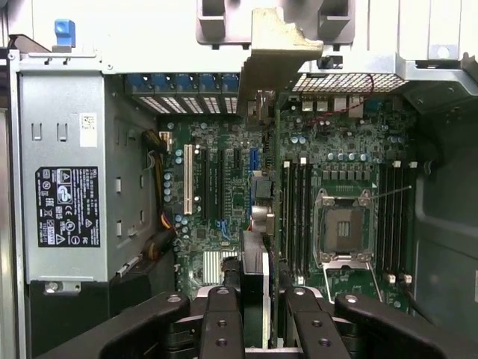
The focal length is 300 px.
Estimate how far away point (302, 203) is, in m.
0.376
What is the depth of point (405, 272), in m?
0.373
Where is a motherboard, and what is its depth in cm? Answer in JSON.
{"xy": [351, 160], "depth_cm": 37.3}
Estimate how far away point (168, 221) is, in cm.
34.4
